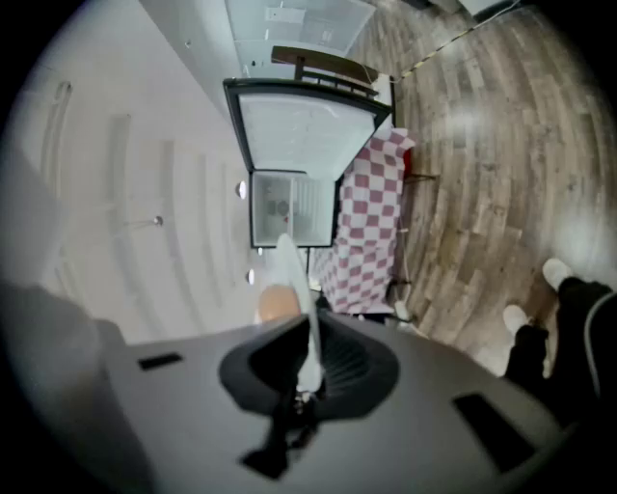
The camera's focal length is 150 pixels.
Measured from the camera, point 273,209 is 894 millimetres away.
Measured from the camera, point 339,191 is 756 millimetres away.
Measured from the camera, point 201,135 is 2106 millimetres away.
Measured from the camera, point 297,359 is 89 millimetres away.
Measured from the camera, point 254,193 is 658 millimetres away.
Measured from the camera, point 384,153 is 644 millimetres away.
